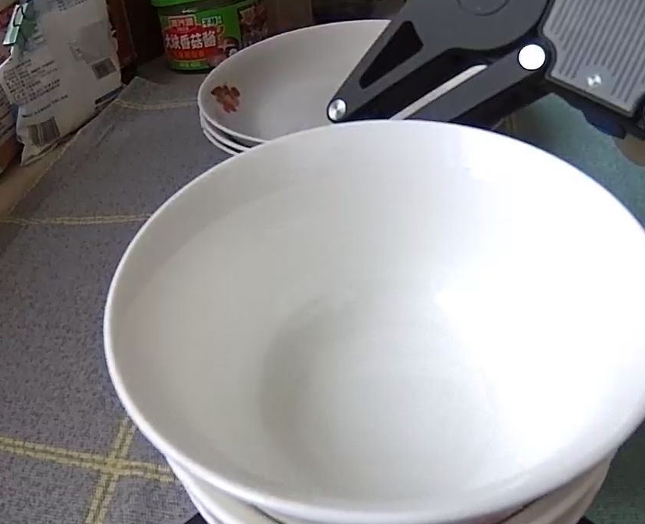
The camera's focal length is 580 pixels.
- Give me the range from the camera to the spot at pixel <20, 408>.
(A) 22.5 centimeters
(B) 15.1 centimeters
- (A)
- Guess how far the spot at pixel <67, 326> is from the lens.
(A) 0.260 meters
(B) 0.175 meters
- (A)
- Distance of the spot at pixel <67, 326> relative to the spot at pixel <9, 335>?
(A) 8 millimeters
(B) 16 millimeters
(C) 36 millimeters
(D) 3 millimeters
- (C)
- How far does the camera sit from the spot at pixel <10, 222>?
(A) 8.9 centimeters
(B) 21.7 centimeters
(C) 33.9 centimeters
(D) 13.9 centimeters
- (C)
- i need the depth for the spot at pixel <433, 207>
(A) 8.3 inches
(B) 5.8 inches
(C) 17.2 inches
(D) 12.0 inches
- (B)
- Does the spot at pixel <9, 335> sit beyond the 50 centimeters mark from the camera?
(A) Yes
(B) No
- (B)
